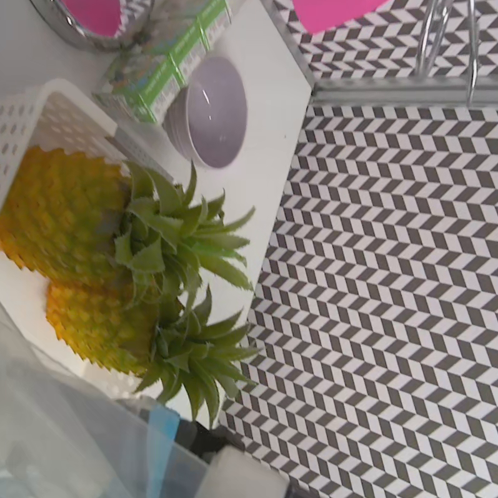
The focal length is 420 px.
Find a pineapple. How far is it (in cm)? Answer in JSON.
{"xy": [155, 341], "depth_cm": 35.2}
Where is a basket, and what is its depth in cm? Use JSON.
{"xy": [50, 117], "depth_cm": 33.3}
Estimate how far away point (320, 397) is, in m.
0.756
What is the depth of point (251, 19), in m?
0.632
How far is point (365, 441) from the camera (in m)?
0.704
